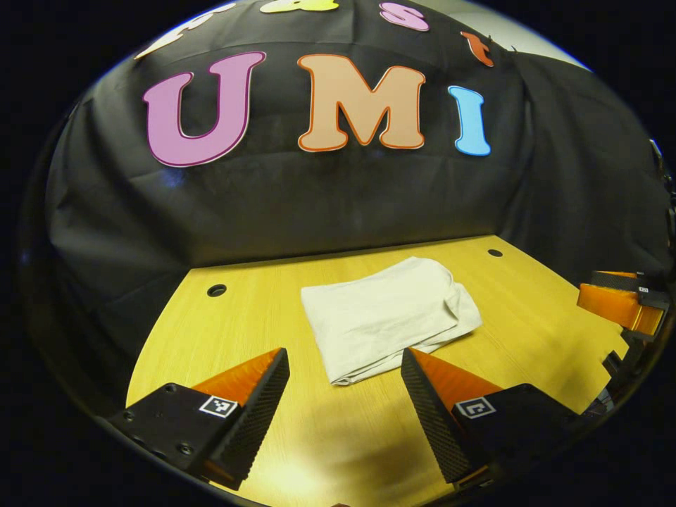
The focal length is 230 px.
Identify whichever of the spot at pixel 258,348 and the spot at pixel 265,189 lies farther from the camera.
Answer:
the spot at pixel 265,189
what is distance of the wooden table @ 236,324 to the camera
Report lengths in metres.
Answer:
around 0.410 metres
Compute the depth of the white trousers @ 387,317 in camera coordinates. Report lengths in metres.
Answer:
around 0.359 metres
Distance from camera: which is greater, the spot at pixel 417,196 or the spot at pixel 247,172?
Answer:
the spot at pixel 417,196
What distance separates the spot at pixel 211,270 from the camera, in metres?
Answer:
around 0.595 metres
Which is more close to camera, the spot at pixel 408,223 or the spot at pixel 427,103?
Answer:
the spot at pixel 427,103
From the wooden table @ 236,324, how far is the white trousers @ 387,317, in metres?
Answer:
around 0.301 metres
